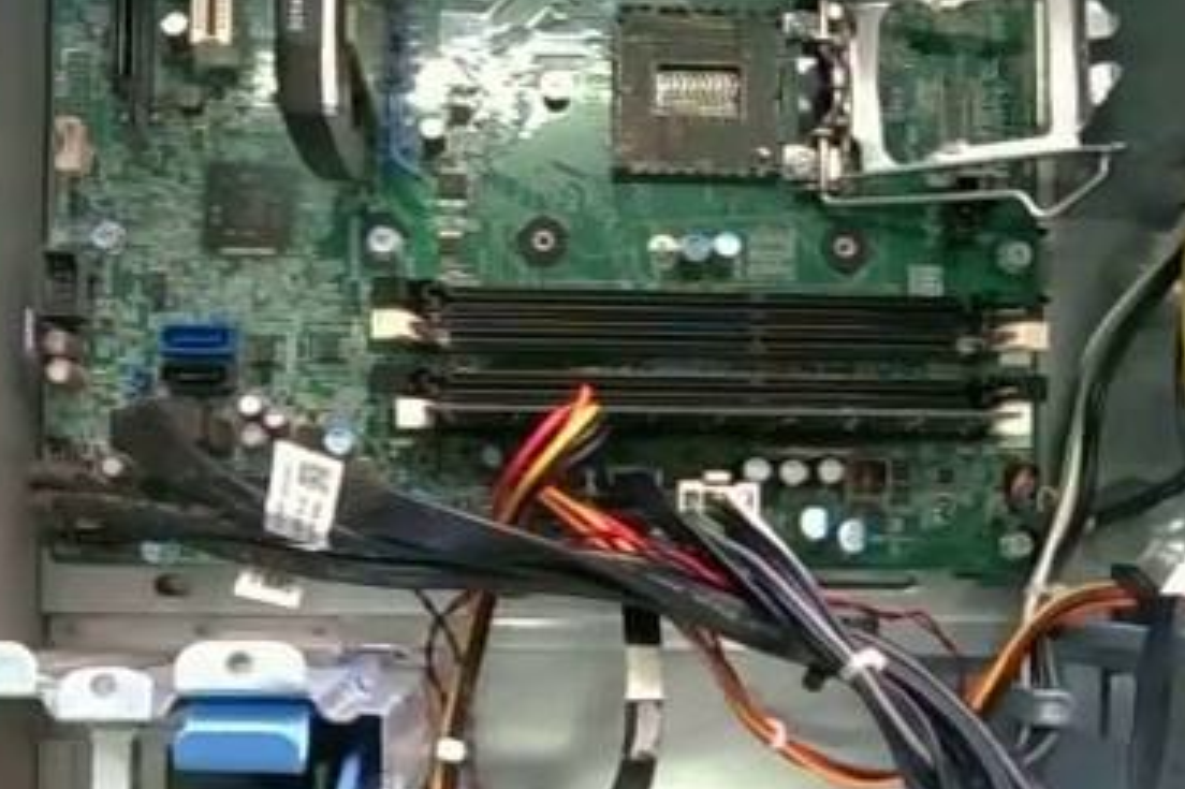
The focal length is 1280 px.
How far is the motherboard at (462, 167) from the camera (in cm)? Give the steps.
Physical size ≈ 23.5 cm
Edges: (51, 163), (1033, 174)
Size in pixels = √((1033 - 51)² + (174 - 163)²) = 982 px
Distance = focal length × physical size / size in pixels = 1280 × 23.5 / 982 = 30.6 cm
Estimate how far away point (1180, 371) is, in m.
0.303
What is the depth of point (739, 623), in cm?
25.8
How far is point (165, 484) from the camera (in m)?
0.260
